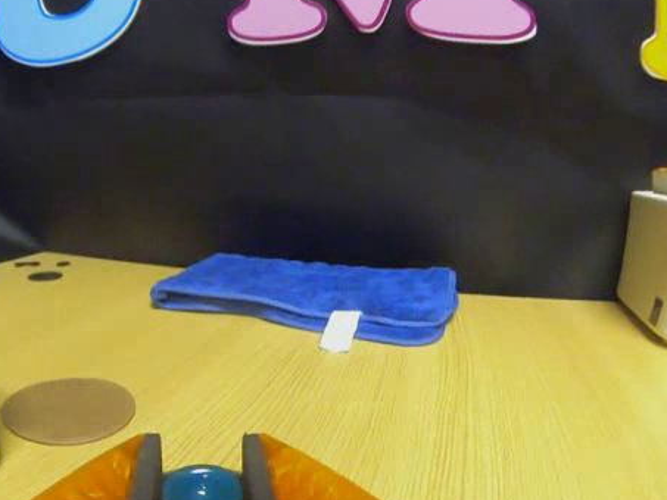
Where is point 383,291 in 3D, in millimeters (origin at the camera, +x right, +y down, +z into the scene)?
(62, 57, 566)

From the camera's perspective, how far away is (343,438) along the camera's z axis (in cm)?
29.0

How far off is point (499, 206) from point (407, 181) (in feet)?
0.407

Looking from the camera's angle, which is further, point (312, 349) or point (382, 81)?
point (382, 81)

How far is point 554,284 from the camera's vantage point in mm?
594

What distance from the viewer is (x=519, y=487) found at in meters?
0.230

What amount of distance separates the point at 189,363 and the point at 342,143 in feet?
1.143

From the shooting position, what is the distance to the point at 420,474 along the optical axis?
250 millimetres

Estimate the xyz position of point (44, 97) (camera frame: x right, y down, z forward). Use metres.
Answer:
(-0.436, -0.276, 0.597)

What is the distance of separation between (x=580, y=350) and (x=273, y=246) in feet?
1.403

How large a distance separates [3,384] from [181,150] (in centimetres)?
42.7

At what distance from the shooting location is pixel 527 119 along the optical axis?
515 millimetres

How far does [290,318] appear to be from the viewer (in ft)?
1.692

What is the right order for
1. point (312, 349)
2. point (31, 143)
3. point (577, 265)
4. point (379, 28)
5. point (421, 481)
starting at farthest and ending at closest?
1. point (31, 143)
2. point (577, 265)
3. point (379, 28)
4. point (312, 349)
5. point (421, 481)

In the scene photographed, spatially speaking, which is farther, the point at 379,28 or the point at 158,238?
the point at 158,238

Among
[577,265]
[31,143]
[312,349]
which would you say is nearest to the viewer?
[312,349]

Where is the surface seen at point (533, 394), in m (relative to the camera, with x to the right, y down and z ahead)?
(0.170, 0.129, 0.346)

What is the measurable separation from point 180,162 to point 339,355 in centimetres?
37.9

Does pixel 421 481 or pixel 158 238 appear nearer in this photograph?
pixel 421 481

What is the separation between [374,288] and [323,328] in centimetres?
11.1

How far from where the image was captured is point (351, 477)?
246 mm

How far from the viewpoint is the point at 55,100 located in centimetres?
59.7

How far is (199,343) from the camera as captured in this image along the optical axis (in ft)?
1.445
